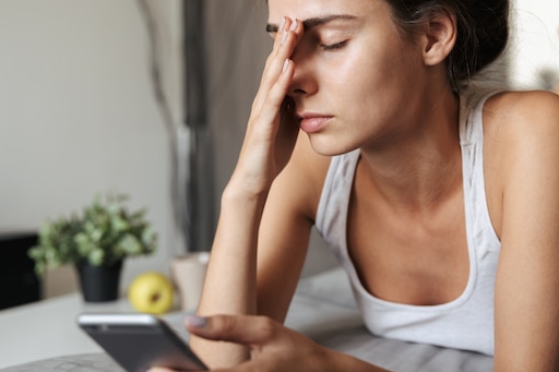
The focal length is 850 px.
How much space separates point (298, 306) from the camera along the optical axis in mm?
1596

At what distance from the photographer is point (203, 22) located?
3.93 m

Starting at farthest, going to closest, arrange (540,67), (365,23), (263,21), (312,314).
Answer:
(263,21) > (540,67) > (312,314) > (365,23)

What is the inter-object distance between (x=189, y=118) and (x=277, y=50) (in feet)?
9.44

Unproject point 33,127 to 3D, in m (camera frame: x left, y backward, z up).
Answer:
(0.97, -3.32, 0.23)

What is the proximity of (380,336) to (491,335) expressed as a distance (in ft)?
0.61

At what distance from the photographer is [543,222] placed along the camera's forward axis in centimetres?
107

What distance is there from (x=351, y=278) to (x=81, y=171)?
237 cm

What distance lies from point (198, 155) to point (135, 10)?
719mm

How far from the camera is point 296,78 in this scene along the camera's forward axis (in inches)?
45.3

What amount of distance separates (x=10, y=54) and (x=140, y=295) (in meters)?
1.68

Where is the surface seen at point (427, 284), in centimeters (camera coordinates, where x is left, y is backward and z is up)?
(-24, -137, -16)

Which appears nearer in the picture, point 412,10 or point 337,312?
point 412,10

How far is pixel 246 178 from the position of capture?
1.17m

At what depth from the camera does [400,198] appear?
4.43ft

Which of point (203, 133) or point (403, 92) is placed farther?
point (203, 133)

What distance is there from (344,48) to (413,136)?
8.9 inches

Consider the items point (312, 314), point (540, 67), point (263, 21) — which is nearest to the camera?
point (312, 314)

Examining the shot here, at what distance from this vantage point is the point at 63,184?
3476mm

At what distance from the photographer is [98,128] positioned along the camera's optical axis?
3.66 metres

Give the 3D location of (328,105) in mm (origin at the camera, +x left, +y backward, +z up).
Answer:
(-65, -1130, 108)

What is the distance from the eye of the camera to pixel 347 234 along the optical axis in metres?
1.40

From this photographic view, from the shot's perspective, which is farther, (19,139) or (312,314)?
(19,139)
